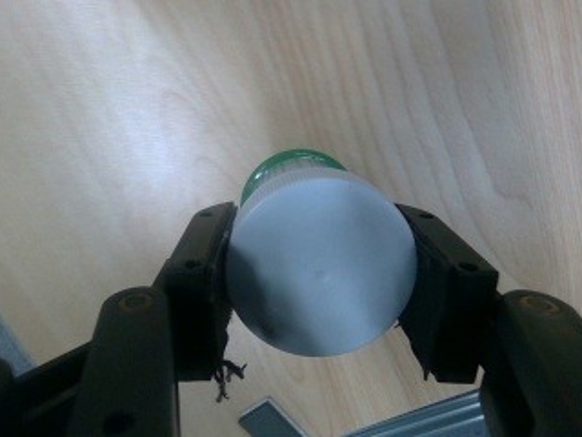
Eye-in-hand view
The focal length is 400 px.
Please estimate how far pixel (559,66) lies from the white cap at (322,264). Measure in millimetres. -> ~152 mm
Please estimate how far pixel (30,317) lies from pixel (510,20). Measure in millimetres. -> ~252 mm
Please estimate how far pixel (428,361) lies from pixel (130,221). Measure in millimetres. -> ~142 mm
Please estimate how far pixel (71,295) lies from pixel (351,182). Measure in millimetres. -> ~164 mm
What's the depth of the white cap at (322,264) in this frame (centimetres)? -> ~8.2 cm
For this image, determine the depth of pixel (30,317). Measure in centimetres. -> ~18.8 cm
